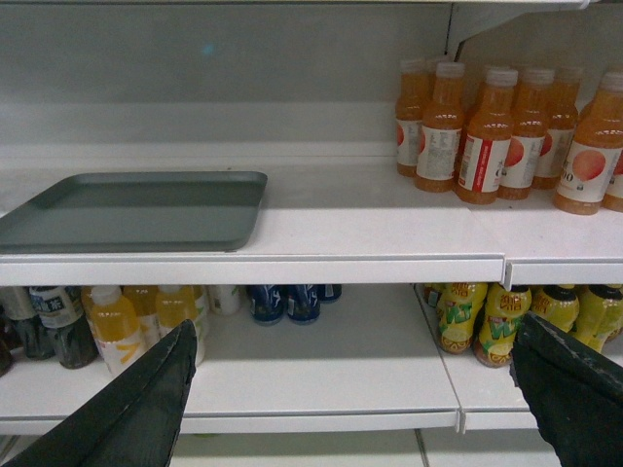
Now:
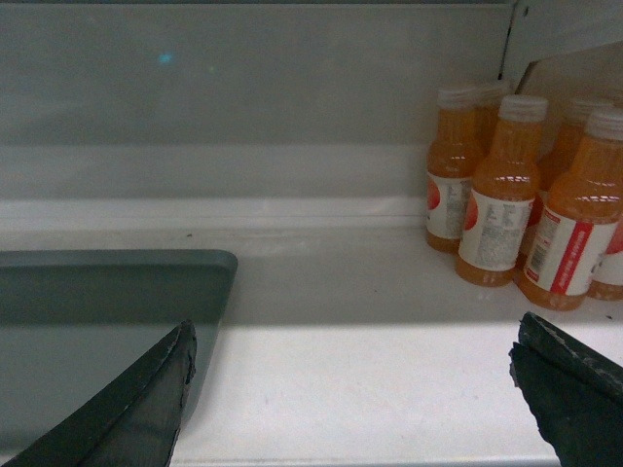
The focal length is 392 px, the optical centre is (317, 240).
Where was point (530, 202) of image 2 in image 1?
[457, 131]
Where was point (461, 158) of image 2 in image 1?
[417, 107]
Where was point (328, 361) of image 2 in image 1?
[327, 221]
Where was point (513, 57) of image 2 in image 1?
[452, 40]
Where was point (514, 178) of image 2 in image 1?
[447, 116]
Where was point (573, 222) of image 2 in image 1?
[481, 140]
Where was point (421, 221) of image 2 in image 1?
[394, 159]
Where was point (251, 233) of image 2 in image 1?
[273, 167]
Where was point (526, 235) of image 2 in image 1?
[457, 156]
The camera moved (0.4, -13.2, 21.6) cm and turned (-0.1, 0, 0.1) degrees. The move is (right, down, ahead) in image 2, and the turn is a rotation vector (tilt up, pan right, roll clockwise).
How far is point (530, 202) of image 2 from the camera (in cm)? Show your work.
Match in image 1: (457, 131)
Lens distortion: small
Without the rotation = (457, 131) rotated by (0.1, 0, -0.1) degrees = (457, 130)
Parallax in x = 457 - 530 = -73 px
Pixels from centre = 457 - 317 = 140 px
Depth = (focal length × move right - pixels from centre × move ahead) / parallax = (392 × 0.4 - 140 × 21.6) / (-73) = (156.8 - 3024) / (-73) = -2867.2 / (-73) = 39.3 cm
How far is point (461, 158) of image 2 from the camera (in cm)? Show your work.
Match in image 1: (417, 107)
Lens distortion: small
Without the rotation = (417, 107) rotated by (0.1, 0, -0.1) degrees = (417, 106)
Parallax in y = 106 - 158 = -52 px
Pixels from centre = 106 - 240 = -134 px
Depth = (focal length × move down - pixels from centre × move ahead) / parallax = (392 × (-13.2) - (-134) × 21.6) / (-52) = (-5174.4 - (-2894.4)) / (-52) = -2280 / (-52) = 43.8 cm
